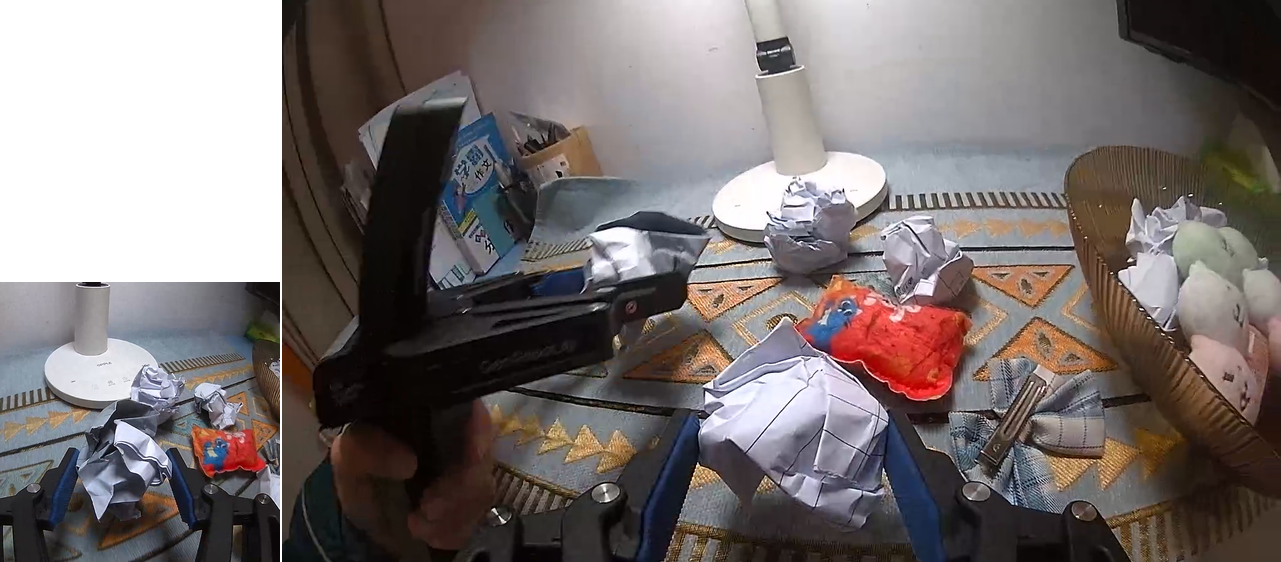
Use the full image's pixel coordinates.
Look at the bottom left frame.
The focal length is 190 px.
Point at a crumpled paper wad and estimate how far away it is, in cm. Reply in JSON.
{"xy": [123, 462], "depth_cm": 8.6}
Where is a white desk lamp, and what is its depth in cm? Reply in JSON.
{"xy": [92, 320], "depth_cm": 22.5}
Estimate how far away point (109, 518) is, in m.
0.12
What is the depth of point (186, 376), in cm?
27.2
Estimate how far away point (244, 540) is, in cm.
5.3
